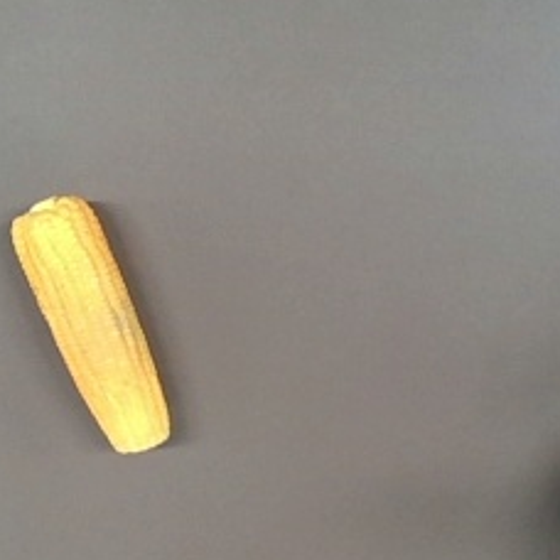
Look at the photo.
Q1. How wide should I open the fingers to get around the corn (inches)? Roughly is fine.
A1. 2 inches

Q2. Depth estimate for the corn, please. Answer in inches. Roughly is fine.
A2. 21 inches

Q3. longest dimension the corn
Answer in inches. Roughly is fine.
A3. 6 inches

